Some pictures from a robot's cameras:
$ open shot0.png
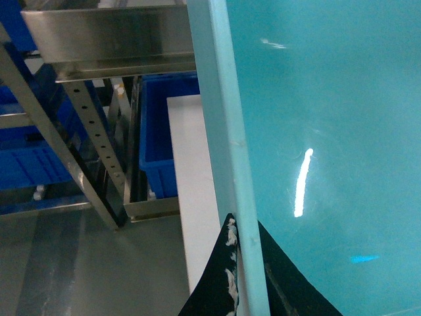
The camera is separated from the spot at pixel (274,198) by 161 mm.
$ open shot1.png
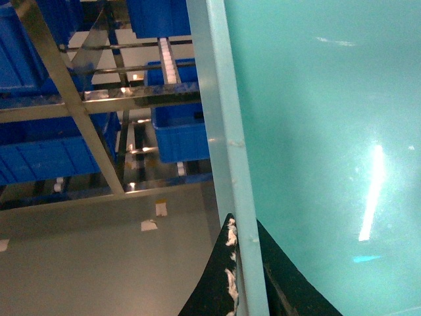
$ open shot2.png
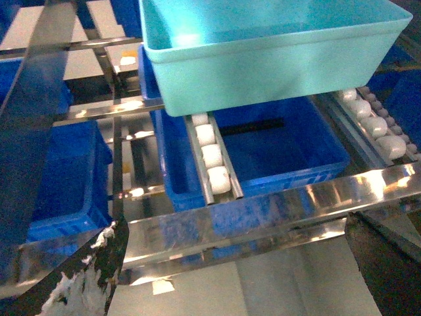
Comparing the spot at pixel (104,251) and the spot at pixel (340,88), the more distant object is the spot at pixel (340,88).
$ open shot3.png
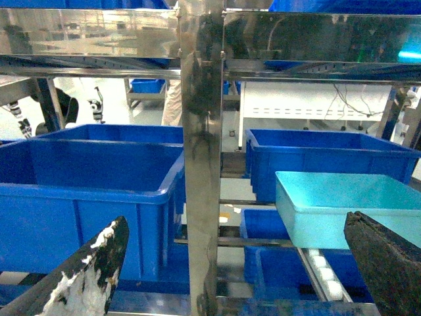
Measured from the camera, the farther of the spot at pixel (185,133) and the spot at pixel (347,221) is the spot at pixel (185,133).
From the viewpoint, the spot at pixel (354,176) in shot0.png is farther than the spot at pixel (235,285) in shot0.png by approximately 109 mm.
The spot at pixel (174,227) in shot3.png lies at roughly 576 mm from the camera.
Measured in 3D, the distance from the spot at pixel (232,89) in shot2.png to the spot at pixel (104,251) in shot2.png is 318 mm.
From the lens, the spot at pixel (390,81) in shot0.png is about 193 mm away.
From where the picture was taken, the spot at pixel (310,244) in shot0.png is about 160 mm away.
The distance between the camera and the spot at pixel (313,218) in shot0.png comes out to 163 mm.
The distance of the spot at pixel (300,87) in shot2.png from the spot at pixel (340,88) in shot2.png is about 74 mm.
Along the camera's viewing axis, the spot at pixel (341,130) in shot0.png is 180 mm out.
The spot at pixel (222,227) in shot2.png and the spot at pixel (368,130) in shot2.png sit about 258 mm from each other.
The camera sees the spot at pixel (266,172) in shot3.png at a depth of 785 mm.
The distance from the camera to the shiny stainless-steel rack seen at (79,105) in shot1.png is 573 mm.
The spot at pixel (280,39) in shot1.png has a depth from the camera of 169 mm.
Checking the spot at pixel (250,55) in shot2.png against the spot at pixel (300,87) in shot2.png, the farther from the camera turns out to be the spot at pixel (300,87) in shot2.png.
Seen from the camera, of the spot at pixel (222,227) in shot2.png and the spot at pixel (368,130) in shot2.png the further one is the spot at pixel (368,130) in shot2.png.
